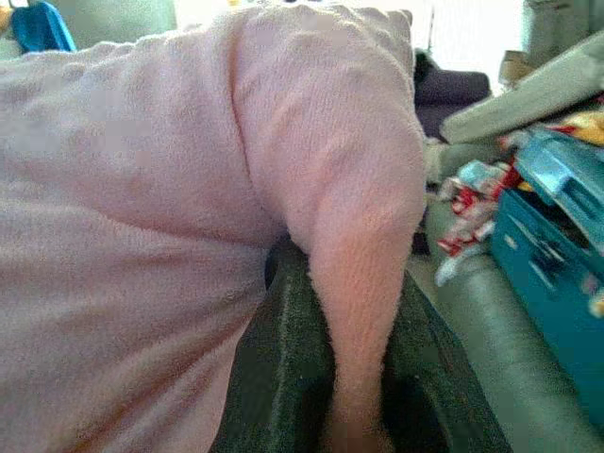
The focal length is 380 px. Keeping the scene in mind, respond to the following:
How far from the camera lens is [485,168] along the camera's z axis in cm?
114.0

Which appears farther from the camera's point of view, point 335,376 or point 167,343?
point 167,343

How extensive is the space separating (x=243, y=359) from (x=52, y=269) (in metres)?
0.056

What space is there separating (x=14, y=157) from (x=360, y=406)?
0.365ft

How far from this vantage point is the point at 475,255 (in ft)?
3.327

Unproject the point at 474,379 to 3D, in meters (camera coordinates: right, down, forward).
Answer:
(0.027, 0.025, 0.061)

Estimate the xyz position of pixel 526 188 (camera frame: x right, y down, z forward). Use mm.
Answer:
(505, -77, 874)

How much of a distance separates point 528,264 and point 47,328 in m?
0.860

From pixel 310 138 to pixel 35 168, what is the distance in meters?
0.080

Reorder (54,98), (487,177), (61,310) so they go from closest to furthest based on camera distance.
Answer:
(61,310) → (54,98) → (487,177)

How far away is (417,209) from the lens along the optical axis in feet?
0.219

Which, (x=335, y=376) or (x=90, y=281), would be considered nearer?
(x=335, y=376)

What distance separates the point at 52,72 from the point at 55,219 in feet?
0.212

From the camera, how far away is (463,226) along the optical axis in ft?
3.493

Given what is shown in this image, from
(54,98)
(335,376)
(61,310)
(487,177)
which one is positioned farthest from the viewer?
(487,177)

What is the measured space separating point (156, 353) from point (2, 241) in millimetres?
44

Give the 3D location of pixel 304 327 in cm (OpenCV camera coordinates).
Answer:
(0.0, 1.6, 6.0)

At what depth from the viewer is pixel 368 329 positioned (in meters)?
0.061

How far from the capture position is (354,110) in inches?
2.98

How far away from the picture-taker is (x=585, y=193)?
25.19 inches

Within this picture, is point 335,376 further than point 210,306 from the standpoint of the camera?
No

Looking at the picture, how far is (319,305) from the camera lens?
64 mm

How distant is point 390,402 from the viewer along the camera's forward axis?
0.060 meters
